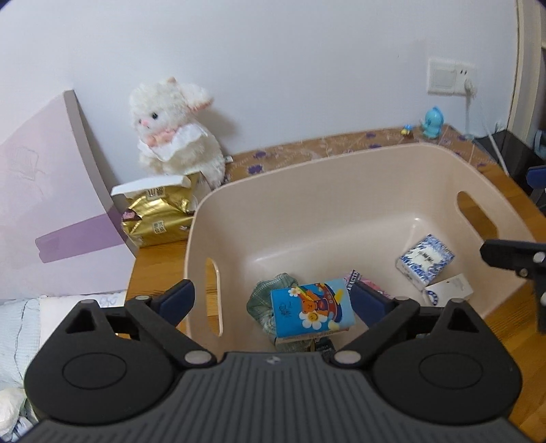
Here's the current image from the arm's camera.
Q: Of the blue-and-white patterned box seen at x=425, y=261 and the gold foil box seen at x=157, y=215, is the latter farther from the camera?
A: Yes
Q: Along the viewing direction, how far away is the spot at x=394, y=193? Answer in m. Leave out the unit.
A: 0.299
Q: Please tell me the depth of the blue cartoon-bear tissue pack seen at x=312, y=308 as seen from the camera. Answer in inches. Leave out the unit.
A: 7.6
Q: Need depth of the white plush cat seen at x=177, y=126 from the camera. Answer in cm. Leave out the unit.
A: 38.5
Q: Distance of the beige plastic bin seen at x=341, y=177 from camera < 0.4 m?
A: Yes
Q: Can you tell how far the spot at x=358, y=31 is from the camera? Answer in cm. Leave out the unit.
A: 37.7
